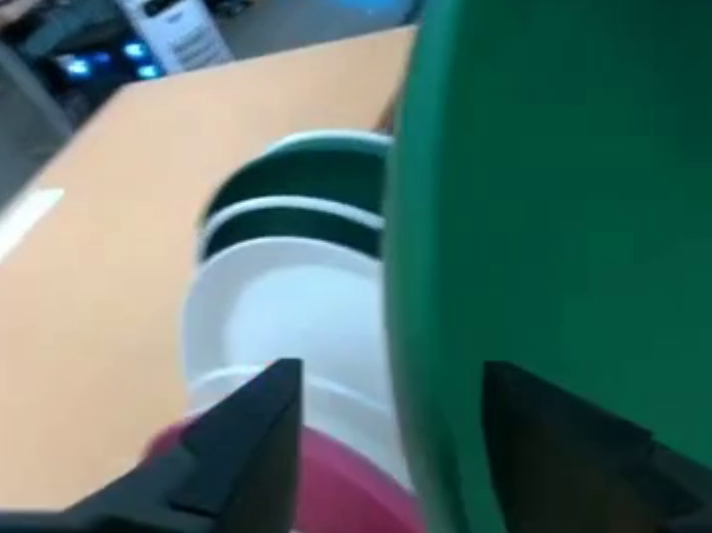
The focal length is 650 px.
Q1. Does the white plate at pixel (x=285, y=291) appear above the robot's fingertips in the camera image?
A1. yes

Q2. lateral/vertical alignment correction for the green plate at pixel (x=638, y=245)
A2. right: 7.1 cm / up: 0.4 cm

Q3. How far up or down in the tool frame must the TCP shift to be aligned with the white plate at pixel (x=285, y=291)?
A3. down: 7.8 cm

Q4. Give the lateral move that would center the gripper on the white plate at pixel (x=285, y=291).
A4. left: 3.9 cm

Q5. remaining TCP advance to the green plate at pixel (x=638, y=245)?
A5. approximately 7.1 cm

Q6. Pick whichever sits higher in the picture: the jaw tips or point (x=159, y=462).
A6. the jaw tips

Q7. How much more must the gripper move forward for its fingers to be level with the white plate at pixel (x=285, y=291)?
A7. approximately 25.0 cm

